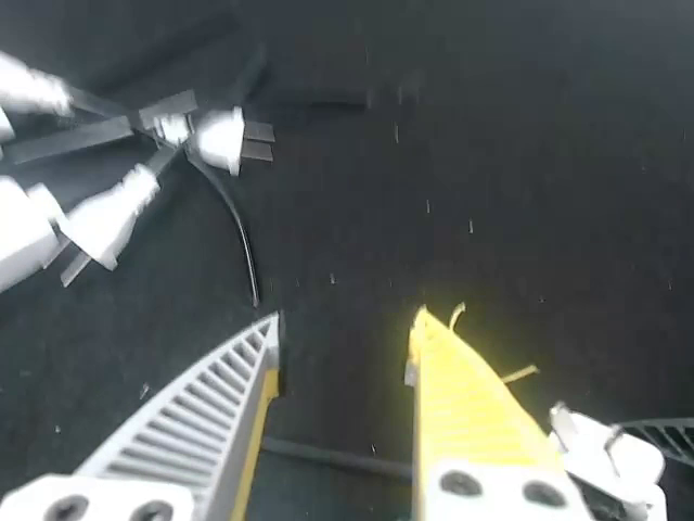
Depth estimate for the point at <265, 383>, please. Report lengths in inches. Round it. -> 4
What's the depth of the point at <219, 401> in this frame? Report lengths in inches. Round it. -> 4
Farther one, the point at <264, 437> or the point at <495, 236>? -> point at <495, 236>
